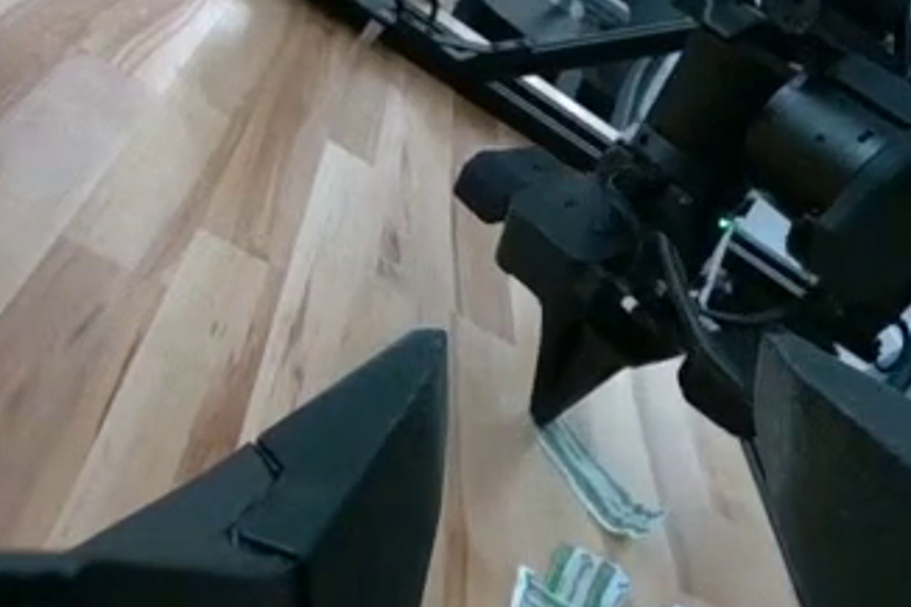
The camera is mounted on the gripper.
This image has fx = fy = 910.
<question>Quick check: is the end effector to the left of the green-and-white packet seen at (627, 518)? Answer yes or no.</question>
<answer>yes</answer>
<question>Will the fingertips stop short of the green-and-white packet if the gripper is pushed forward 100 millimeters? Answer yes or no.</question>
<answer>yes</answer>
